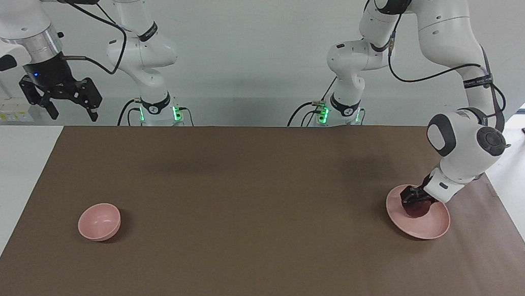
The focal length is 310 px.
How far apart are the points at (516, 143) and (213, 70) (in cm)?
143.8
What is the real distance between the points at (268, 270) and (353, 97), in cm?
78.9
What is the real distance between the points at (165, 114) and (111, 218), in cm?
54.8
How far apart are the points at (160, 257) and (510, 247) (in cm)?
106.1
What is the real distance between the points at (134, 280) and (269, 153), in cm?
62.8
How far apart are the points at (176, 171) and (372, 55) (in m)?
0.81
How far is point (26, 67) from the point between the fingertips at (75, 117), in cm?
15.8
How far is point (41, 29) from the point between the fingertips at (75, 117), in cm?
21.9
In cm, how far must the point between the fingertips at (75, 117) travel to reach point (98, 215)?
36.8
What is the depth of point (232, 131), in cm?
123.3
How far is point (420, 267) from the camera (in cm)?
90.7
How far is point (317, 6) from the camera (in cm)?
149.2
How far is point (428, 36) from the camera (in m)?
0.76
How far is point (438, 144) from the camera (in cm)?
78.6
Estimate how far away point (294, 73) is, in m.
1.78
